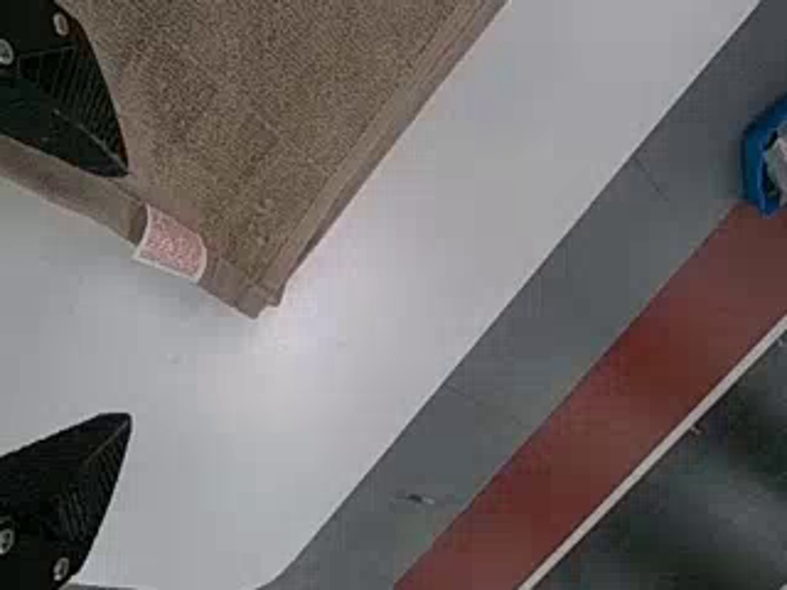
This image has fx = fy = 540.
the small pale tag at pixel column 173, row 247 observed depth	0.202 m.
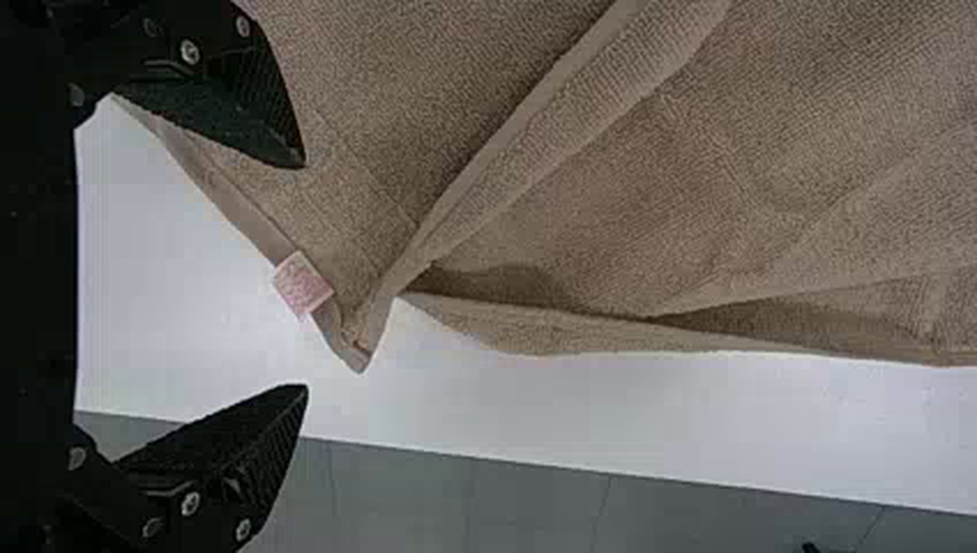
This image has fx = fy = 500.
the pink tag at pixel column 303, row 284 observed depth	0.241 m.
